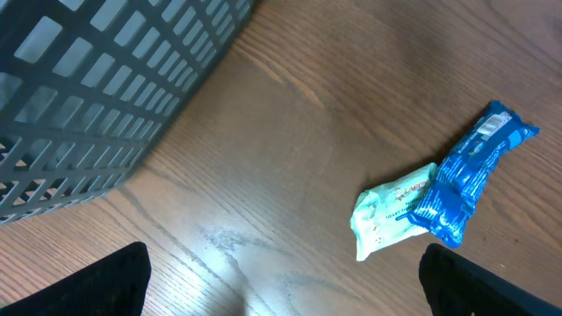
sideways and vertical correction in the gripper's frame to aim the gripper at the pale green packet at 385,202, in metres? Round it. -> 0.12 metres to the right and 0.12 metres down
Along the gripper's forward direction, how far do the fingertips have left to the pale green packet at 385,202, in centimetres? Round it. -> 21 centimetres
